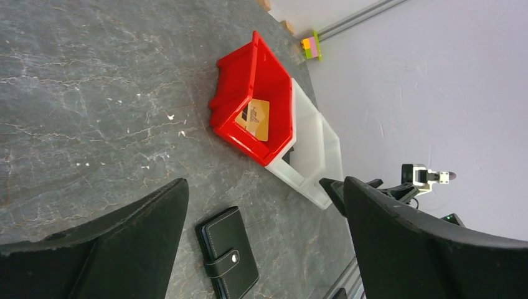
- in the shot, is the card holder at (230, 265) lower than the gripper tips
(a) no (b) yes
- b
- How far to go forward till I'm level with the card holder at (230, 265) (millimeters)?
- 19 mm.
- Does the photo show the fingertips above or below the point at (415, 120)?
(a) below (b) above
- a
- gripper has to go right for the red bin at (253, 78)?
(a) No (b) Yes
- a
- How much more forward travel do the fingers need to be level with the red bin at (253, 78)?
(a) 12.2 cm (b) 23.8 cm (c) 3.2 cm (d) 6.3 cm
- b
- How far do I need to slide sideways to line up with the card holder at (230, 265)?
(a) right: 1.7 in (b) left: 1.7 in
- b
